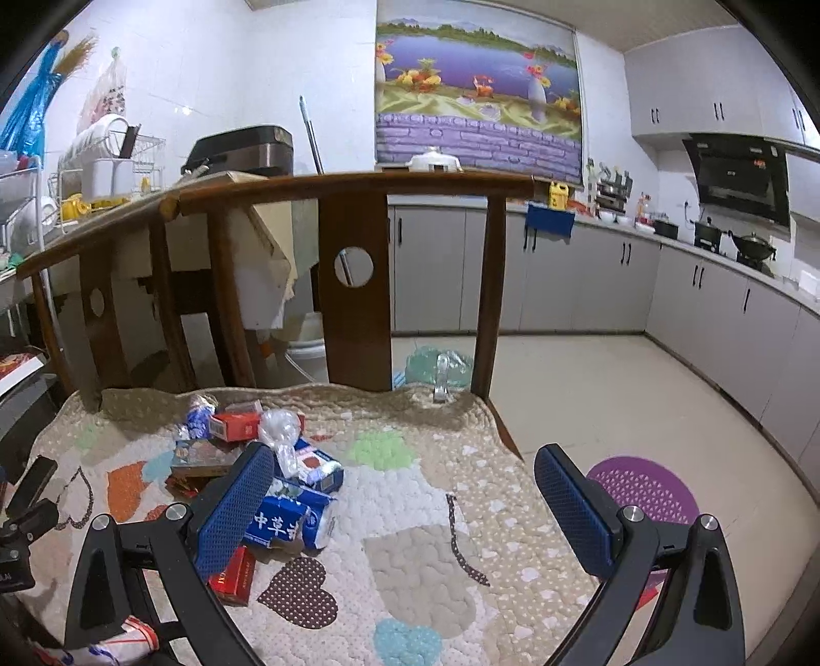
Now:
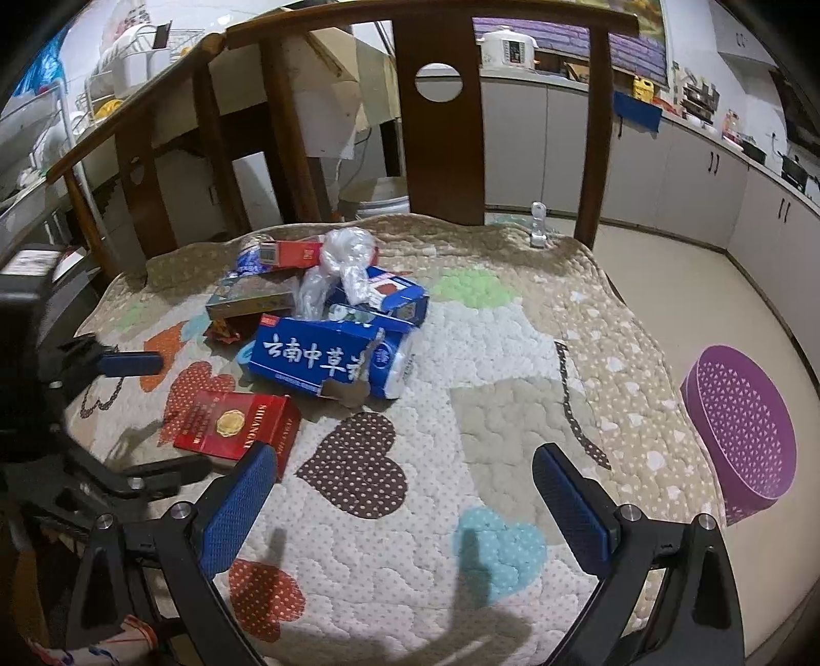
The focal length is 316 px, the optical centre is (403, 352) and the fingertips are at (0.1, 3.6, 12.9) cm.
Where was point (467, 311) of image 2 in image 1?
[376, 473]
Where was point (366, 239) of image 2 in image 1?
[293, 421]
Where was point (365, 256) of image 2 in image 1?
[293, 435]
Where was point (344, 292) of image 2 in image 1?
[279, 465]
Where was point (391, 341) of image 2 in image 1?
[316, 510]
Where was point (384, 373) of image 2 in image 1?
[314, 532]
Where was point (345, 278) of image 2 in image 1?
[278, 454]
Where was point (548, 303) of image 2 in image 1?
[443, 460]
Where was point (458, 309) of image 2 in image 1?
[369, 472]
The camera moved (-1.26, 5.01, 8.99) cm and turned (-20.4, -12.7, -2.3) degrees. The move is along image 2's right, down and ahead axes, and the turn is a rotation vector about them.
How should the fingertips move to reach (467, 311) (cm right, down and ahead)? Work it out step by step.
Match in image 1: (376, 473)
Lens distortion: too large to triangulate
Depth by eye ≈ 28.9 cm
Right of the camera ≈ 6.0 cm
Down from the camera ≈ -3.9 cm
Offset = (right, down, depth) - fingertips = (6.0, -3.9, 28.9) - (0.1, 3.6, 12.9) = (5.9, -7.5, 16.0) cm
Is that point where the fingertips would close? no
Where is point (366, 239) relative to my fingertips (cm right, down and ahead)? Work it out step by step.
Match in image 1: (293, 421)
Lens distortion: too large to triangulate
Depth by eye ≈ 27.0 cm
Right of the camera ≈ -3.3 cm
Down from the camera ≈ -10.2 cm
Offset = (right, down, depth) - fingertips = (-3.3, -10.2, 27.0) - (0.1, 3.6, 12.9) = (-3.4, -13.8, 14.1) cm
Is that point where the fingertips would close? no
